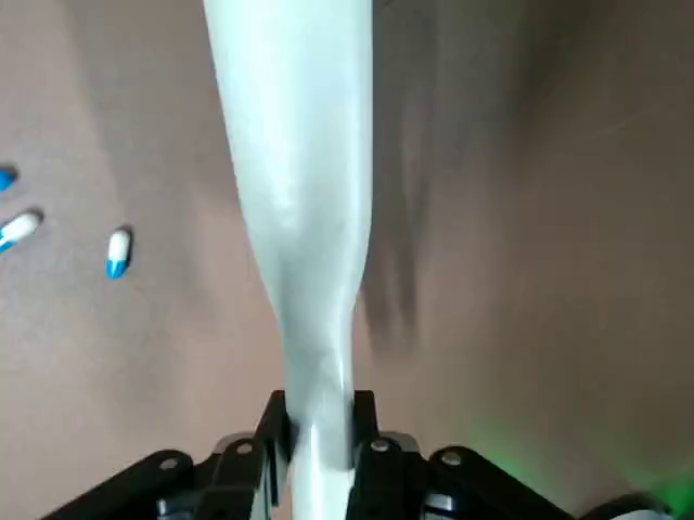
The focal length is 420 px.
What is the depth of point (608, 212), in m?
0.24
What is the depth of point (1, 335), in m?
0.18
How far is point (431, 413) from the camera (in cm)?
29.2
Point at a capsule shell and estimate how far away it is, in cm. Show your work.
Location: (119, 243)
Edges: (115, 277), (121, 228)
Apparent size = √((121 − 115)² + (277 − 228)²) = 49 px
Real size ≈ 2.2 cm
Depth = focal length × real size / apparent size = 420 × 2.2 / 49 = 18.9 cm
